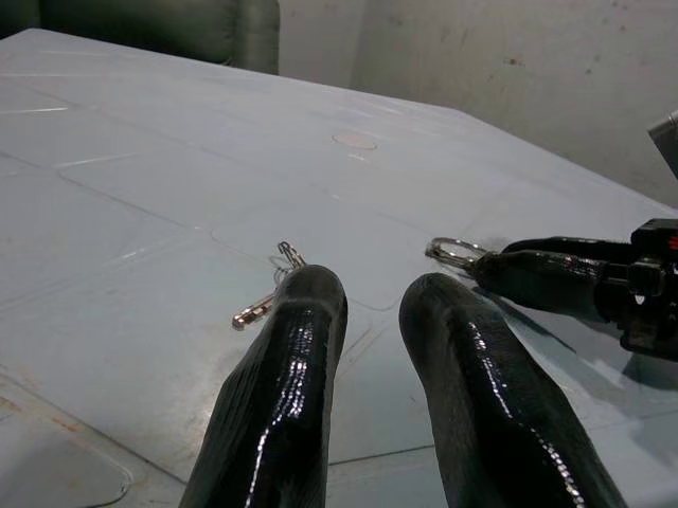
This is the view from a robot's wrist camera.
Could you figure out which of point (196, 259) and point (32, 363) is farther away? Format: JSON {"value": "point (196, 259)"}
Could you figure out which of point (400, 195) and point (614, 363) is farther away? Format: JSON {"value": "point (400, 195)"}
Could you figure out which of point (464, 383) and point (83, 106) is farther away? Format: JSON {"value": "point (83, 106)"}
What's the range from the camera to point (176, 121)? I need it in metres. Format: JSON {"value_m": 0.390}
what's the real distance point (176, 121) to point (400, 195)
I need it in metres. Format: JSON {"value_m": 0.218}
